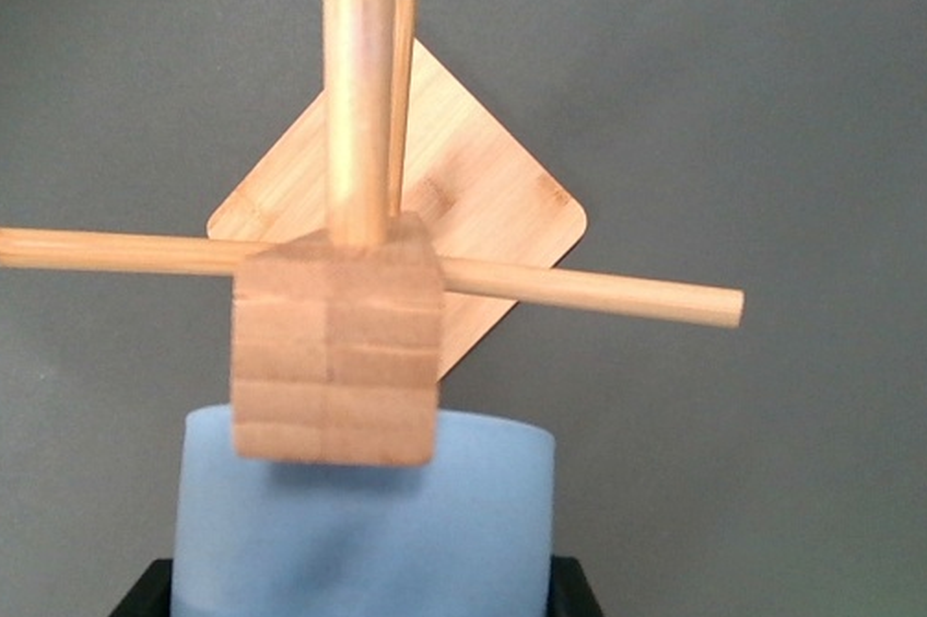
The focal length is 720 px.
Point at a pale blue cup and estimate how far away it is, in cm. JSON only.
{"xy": [358, 606], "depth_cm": 11.2}
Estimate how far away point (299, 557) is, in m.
0.112
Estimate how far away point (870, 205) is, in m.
0.417
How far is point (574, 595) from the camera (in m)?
0.134
